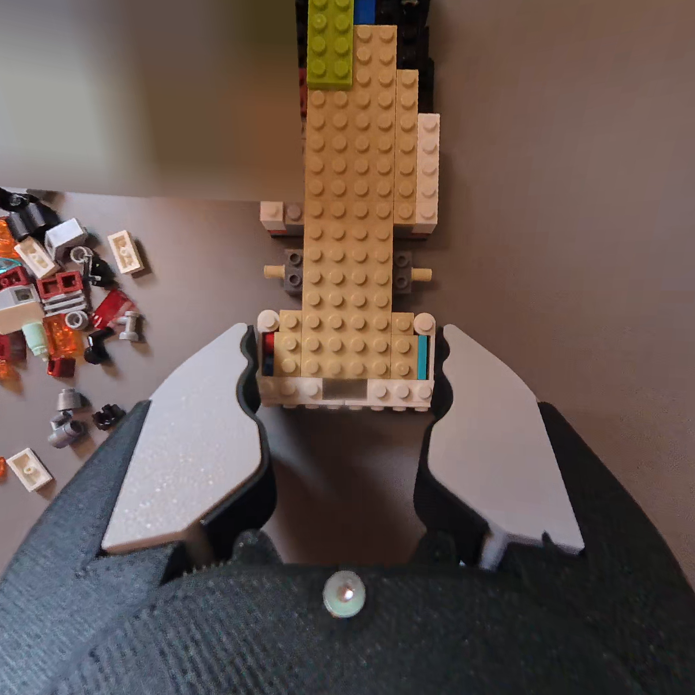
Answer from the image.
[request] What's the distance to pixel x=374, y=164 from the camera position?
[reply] approx. 13.0 cm
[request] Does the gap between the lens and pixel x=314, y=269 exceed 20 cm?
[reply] no
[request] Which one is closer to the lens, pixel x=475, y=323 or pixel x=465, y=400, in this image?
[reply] pixel x=465, y=400
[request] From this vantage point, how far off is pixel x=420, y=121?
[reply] approx. 13.1 cm
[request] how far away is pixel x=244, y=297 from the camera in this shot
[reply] approx. 14.8 cm
